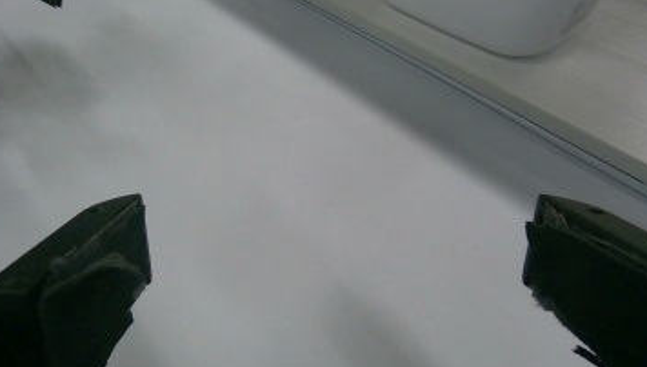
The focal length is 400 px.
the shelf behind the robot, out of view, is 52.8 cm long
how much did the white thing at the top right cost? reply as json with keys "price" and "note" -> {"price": null, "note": "can't tell the price from a photo"}
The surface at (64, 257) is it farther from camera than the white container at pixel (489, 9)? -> no
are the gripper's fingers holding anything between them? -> no, nothing between them
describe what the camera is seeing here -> two dark, worn-looking gripper fingers poke in from the lower left and lower right over a plain, pale surface with some soft shadows. at the top right there's a light wood-look surface with a straight edge, and part of a smooth white object with a rounded corner sits on it.
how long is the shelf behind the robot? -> 52.8 cm
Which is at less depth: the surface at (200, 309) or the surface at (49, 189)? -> the surface at (200, 309)
